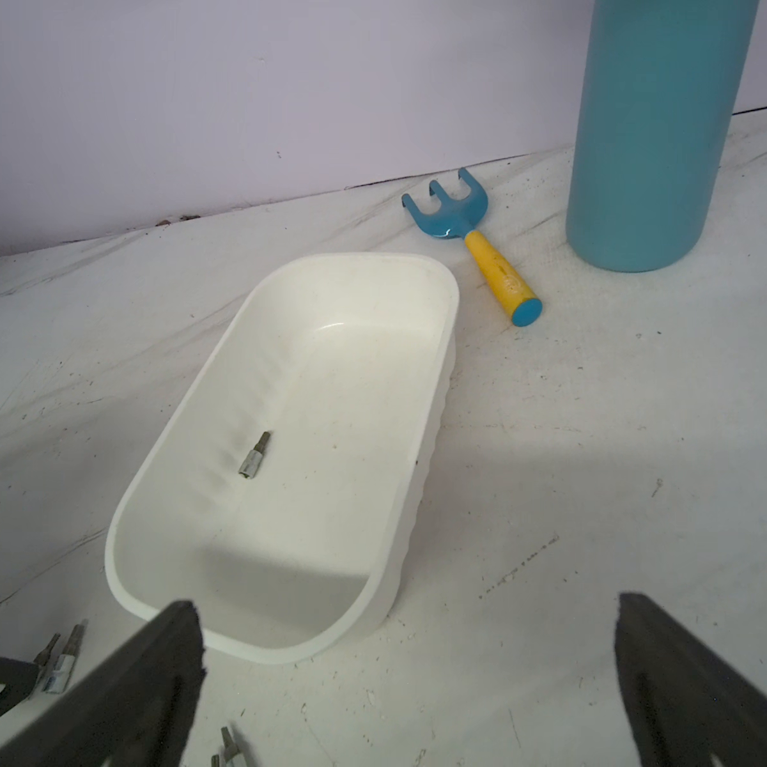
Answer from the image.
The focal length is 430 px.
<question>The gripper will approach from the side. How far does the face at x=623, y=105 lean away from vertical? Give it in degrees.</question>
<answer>2</answer>
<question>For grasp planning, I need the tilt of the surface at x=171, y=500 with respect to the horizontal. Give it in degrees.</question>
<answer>87</answer>
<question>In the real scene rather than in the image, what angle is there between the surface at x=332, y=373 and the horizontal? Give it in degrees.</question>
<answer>0</answer>
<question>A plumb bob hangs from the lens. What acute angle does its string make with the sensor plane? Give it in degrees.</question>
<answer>50</answer>
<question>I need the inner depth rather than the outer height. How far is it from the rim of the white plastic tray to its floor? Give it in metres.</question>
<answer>0.063</answer>
